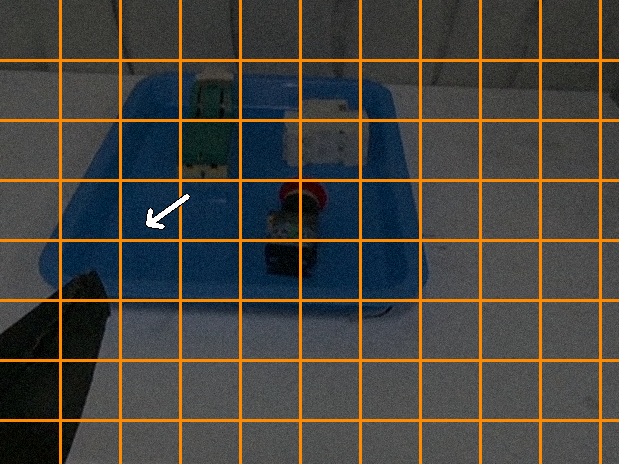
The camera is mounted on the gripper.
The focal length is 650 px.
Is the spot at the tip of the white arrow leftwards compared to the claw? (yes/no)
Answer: Yes.
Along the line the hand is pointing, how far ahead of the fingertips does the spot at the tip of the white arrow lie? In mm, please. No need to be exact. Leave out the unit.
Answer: 339
